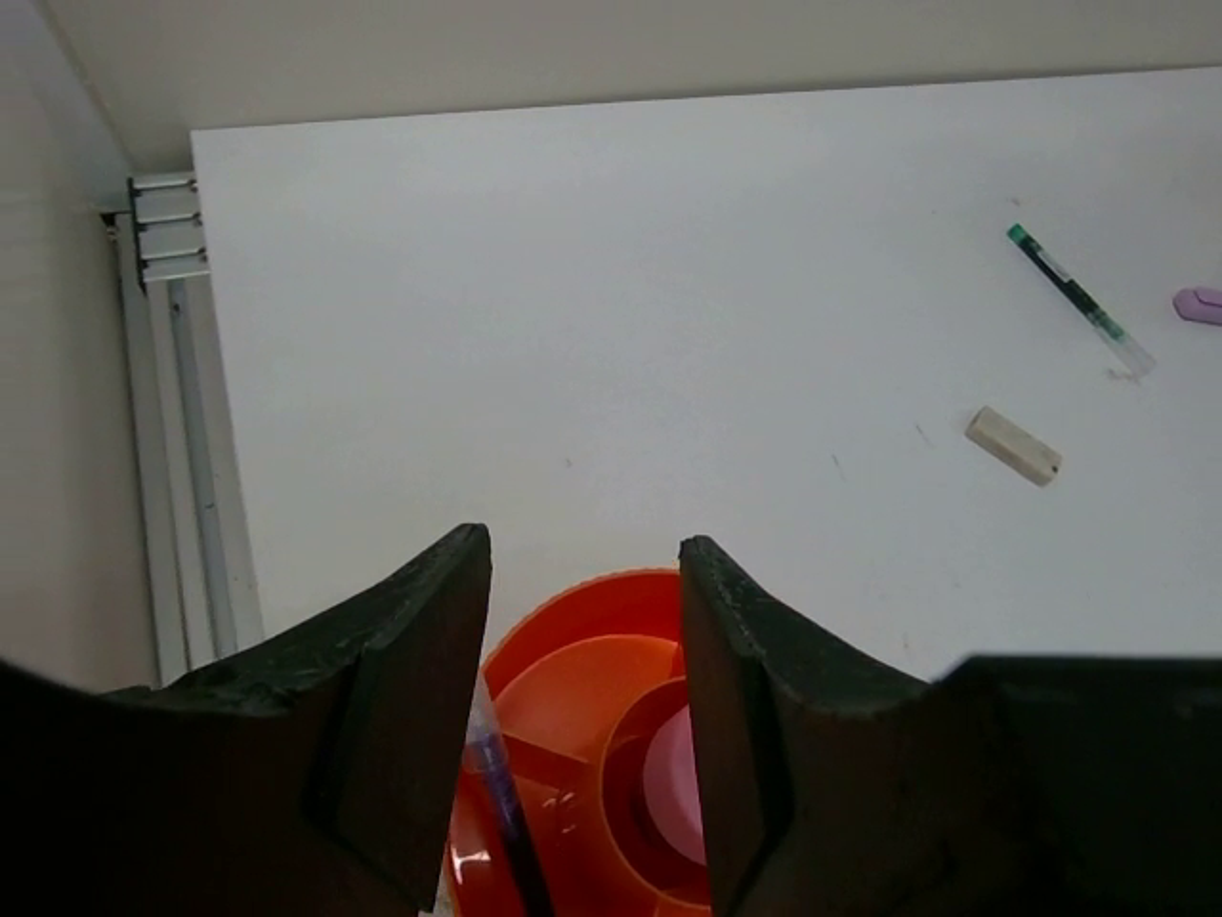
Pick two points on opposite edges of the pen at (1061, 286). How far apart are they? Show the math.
Actual span ≈ 13.7 cm
Edges: (1008, 233), (1146, 371)
Span in the image = √((1146 - 1008)² + (371 - 233)²) = 195 px
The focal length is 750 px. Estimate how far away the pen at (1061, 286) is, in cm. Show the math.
Distance from the camera = focal length · actual span / span in the image = 750 · 13.7 / 195 = 52.7 cm
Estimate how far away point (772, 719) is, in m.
0.06
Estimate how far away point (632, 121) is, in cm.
54.1
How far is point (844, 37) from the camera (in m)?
0.57
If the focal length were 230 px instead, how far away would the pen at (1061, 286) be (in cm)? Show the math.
Distance from the camera = focal length · actual span / span in the image = 230 · 13.7 / 195 = 16.2 cm
